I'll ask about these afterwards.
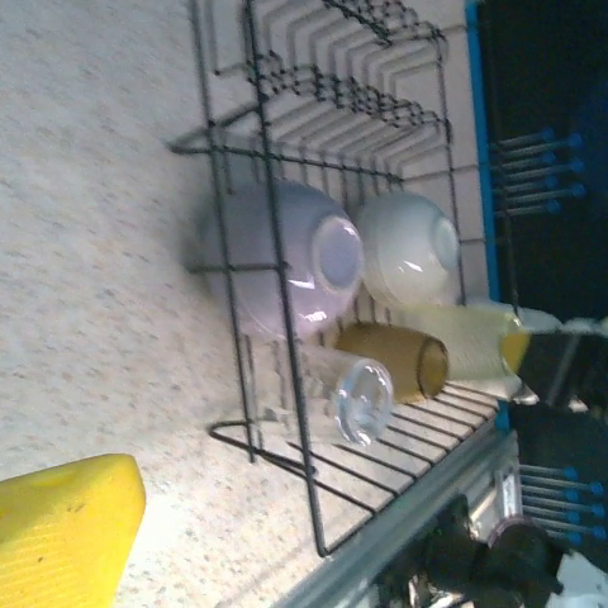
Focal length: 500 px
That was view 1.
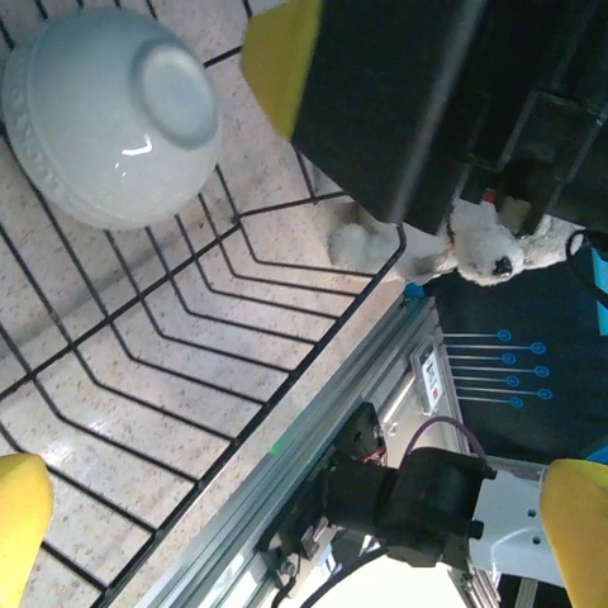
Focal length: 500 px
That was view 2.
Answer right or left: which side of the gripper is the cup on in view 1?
right
